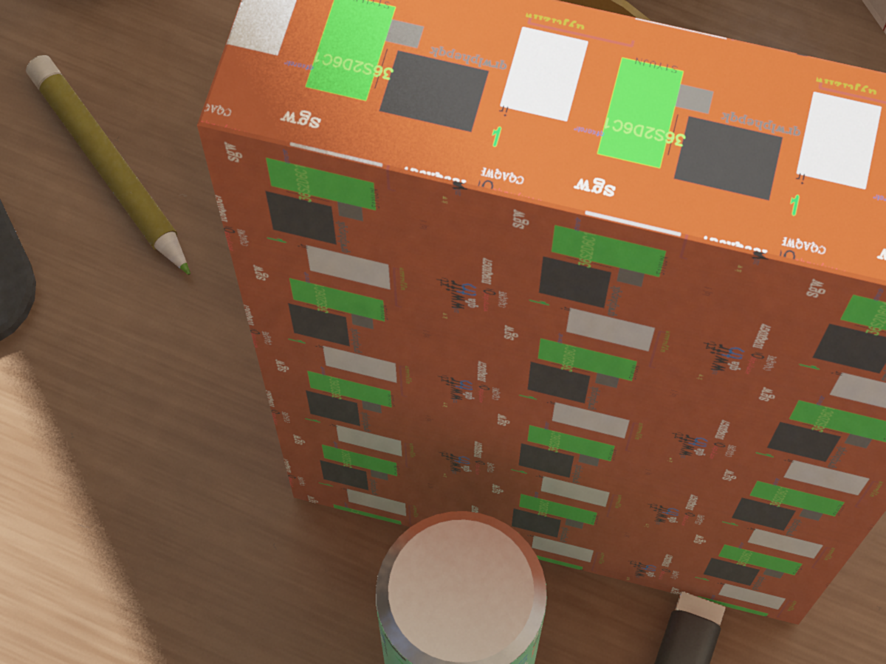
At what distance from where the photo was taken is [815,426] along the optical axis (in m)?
0.512

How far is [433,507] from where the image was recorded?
2.232 ft

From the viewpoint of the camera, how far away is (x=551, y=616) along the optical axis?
0.700 metres

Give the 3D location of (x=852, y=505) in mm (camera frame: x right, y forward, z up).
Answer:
(125, 562, -53)

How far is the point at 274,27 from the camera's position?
448 mm

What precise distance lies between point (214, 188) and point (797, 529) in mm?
237

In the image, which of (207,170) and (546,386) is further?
(207,170)

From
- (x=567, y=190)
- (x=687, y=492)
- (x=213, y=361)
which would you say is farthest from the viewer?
(x=213, y=361)

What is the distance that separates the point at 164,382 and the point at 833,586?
0.274 meters

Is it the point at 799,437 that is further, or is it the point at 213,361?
the point at 213,361

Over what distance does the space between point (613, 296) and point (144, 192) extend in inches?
13.28

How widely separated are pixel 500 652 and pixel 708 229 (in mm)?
185

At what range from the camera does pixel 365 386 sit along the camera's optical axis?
578mm

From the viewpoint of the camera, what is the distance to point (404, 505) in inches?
27.09

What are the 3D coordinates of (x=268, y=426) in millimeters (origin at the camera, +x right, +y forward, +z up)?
(-69, 729, -38)

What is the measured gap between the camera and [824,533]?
59.4 cm

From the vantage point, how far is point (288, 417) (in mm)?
627
